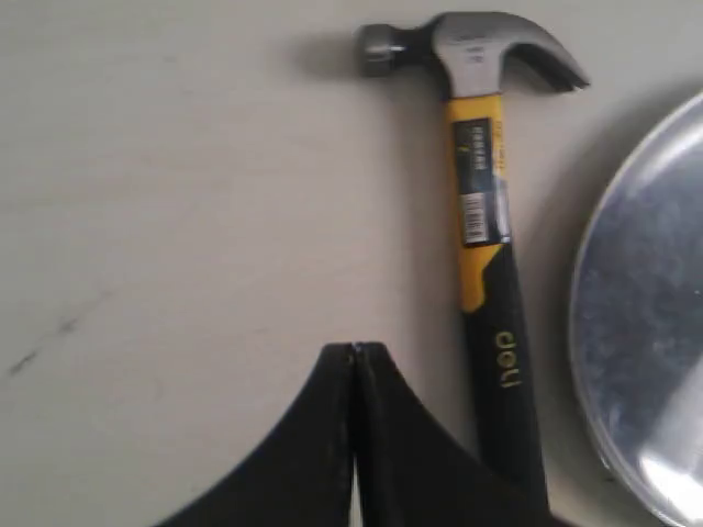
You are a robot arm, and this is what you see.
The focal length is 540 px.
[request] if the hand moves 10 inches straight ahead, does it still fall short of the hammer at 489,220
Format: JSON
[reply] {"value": false}
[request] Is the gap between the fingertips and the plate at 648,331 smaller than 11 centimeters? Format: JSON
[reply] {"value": false}
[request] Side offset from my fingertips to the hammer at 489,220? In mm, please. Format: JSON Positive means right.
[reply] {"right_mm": 64}
